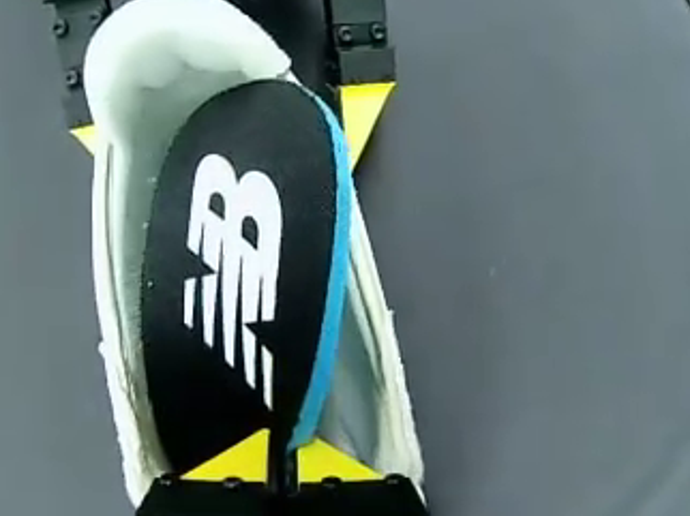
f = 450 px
Operator: In this photo, does the point at (181, 195) lie less than 1.8 inches from the point the shot was taken from?
(A) Yes
(B) No
Robot: (B) No
Operator: Quick one: how much further out is the point at (607, 345) than the point at (116, 198)?
(A) 5.2 inches
(B) 8.3 inches
(C) 3.2 inches
Robot: (C) 3.2 inches
Operator: Compute the depth of the point at (466, 206) in camera coordinates.
(A) 4.9 inches
(B) 3.2 inches
(C) 7.7 inches
(D) 12.1 inches
Robot: (C) 7.7 inches
Operator: Report the depth value at the point at (571, 504).
(A) 16.0 inches
(B) 33.9 inches
(C) 7.5 inches
(D) 3.6 inches
Robot: (C) 7.5 inches
Operator: What is the Euclidean distance between the point at (466, 206) and the point at (603, 63)?
(A) 9.1 inches
(B) 4.8 inches
(C) 1.3 inches
(D) 2.5 inches
Robot: (B) 4.8 inches
Operator: depth of the point at (421, 163)
(A) 4.6 inches
(B) 7.8 inches
Robot: (B) 7.8 inches
Operator: Give the depth of the point at (603, 63) relative to the camera.
(A) 37.6 inches
(B) 22.3 inches
(C) 7.9 inches
(D) 13.2 inches
Robot: (C) 7.9 inches
